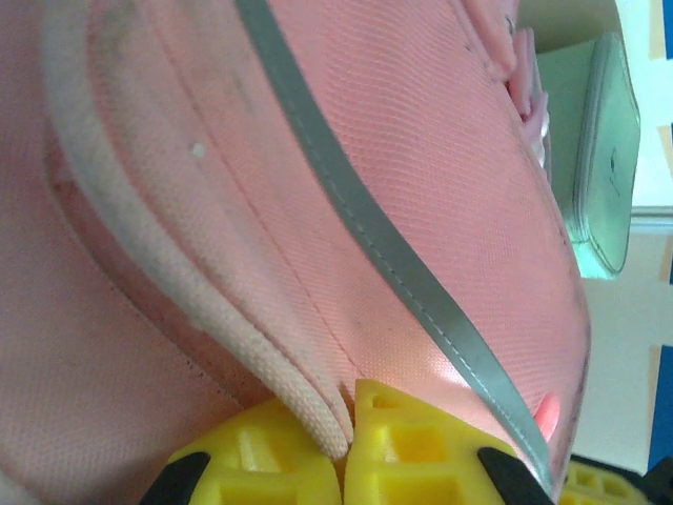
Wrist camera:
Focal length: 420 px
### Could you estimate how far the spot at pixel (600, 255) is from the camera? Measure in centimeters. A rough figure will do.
47

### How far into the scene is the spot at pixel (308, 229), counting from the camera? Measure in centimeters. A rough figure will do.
9

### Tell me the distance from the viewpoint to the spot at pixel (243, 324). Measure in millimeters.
64

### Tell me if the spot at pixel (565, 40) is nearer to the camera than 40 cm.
No

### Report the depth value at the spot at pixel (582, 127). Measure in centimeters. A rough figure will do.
40

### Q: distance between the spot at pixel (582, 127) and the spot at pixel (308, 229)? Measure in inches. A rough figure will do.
16

